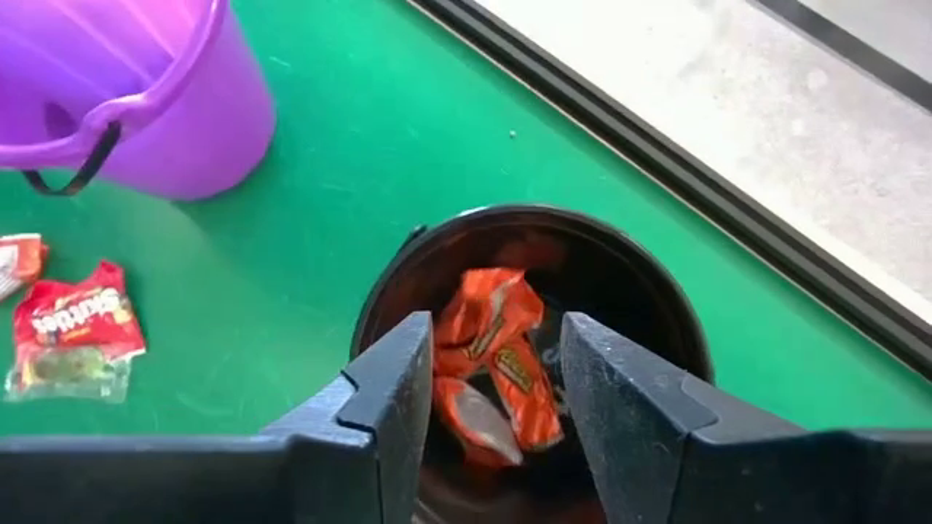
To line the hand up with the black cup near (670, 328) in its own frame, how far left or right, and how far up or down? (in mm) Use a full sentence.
The sideways and vertical offset from the gripper's axis to the black cup near (670, 328) is 80 millimeters right and 45 millimeters down.
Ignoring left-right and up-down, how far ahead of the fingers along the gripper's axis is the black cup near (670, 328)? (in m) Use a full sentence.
The fingertips would come level with the black cup near (670, 328) after a forward move of 0.087 meters.
